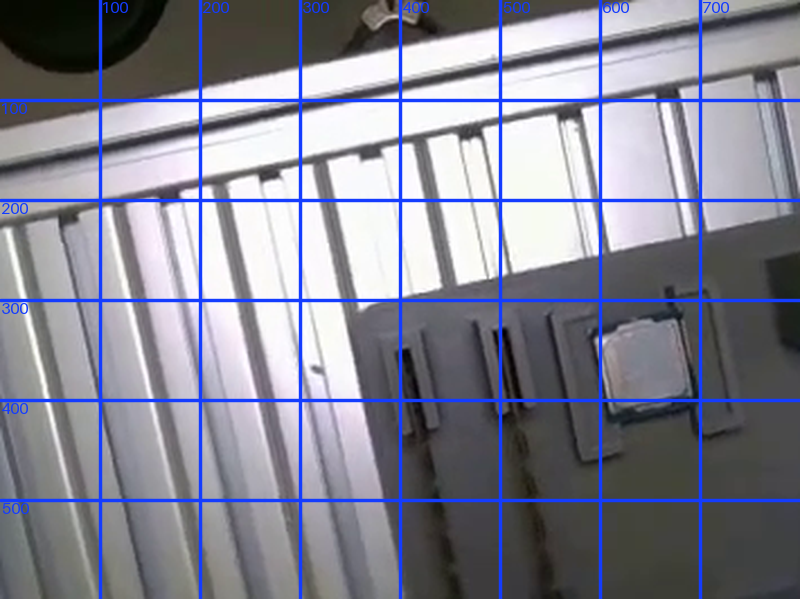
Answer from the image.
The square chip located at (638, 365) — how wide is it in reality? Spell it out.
Three centimetres
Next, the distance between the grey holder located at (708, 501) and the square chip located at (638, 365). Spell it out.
Six centimetres
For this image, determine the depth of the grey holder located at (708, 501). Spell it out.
Thirty-five centimetres
